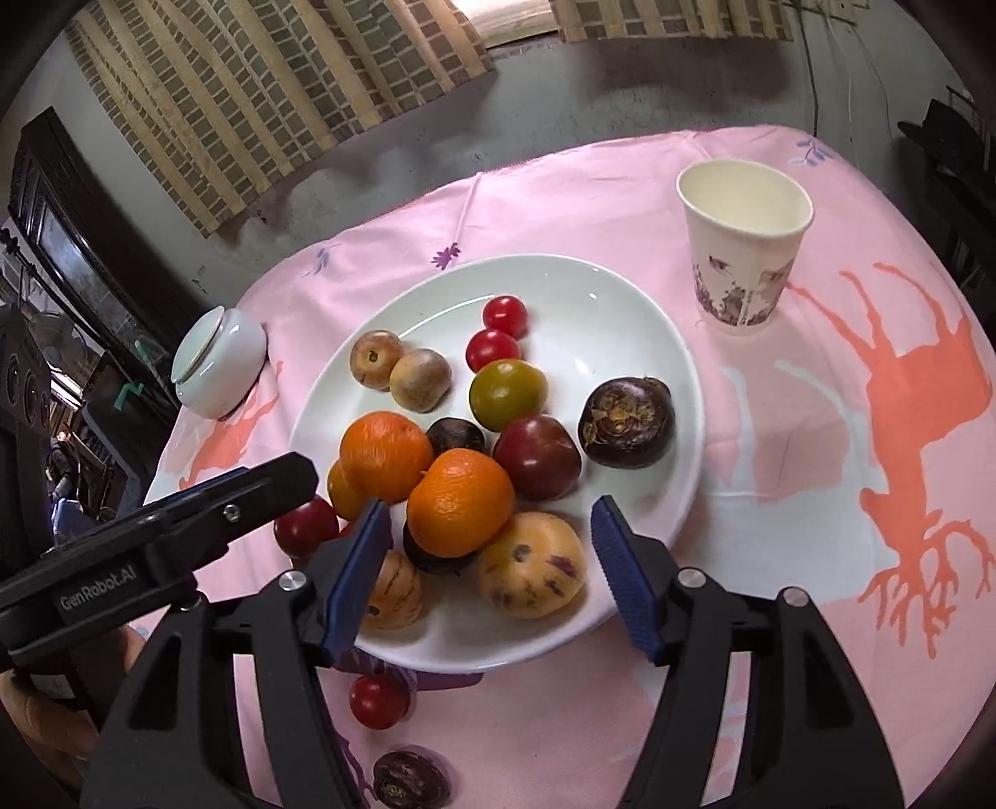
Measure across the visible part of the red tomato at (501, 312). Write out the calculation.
Physical size ≈ 2.9 cm
Opposite edges: (484, 306), (527, 322)
Size in the image = √((527 − 484)² + (322 − 306)²) = 46 px
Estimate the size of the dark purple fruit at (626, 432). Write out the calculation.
Physical size ≈ 4.2 cm
Opposite edges: (626, 377), (626, 468)
Size in the image = 468 − 377 = 91 px
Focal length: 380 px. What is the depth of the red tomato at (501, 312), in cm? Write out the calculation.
Depth = focal length × physical size / size in the image = 380 × 2.9 / 46 = 24.0 cm
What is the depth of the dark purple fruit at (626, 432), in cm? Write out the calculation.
Depth = focal length × physical size / size in the image = 380 × 4.2 / 91 = 17.5 cm
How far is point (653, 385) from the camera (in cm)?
16.6
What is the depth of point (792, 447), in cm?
14.5
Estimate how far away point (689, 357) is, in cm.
16.3
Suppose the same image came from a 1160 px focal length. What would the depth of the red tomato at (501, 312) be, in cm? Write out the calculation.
Depth = focal length × physical size / size in the image = 1160 × 2.9 / 46 = 73.1 cm
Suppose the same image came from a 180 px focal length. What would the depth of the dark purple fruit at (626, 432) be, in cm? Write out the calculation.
Depth = focal length × physical size / size in the image = 180 × 4.2 / 91 = 8.3 cm
